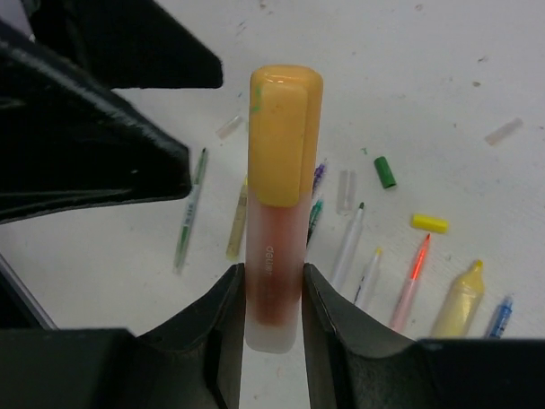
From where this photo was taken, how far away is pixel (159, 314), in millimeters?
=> 382 millimeters
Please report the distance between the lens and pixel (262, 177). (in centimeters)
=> 11.5 centimeters
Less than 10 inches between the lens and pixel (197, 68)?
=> yes
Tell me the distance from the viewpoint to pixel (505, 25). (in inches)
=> 13.8 inches
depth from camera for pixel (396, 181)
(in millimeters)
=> 345 millimeters
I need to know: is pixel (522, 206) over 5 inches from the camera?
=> yes
